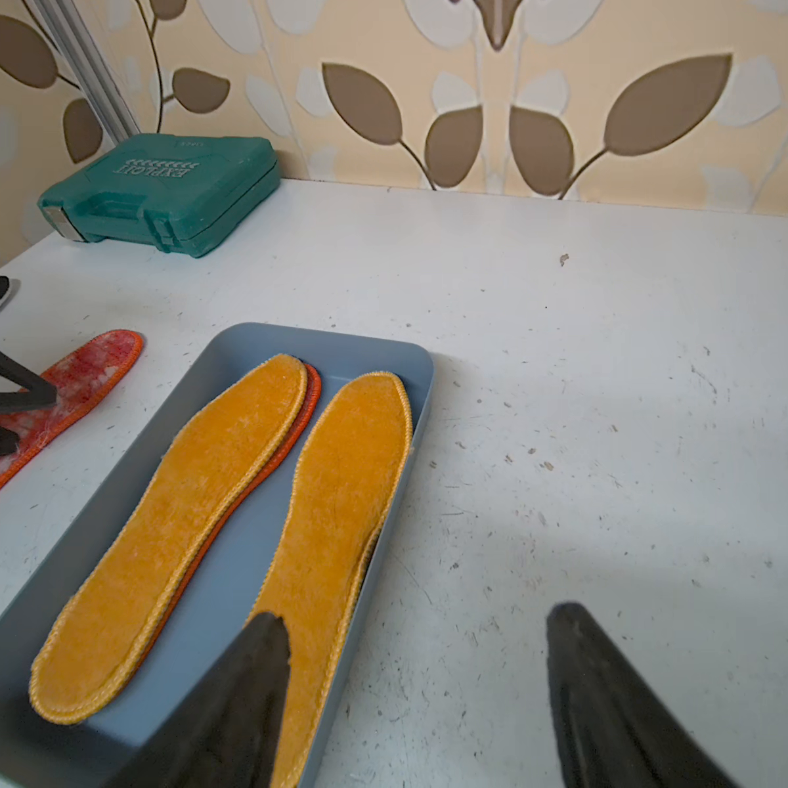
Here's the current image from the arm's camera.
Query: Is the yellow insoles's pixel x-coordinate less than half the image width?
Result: yes
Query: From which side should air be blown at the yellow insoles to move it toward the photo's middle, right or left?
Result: left
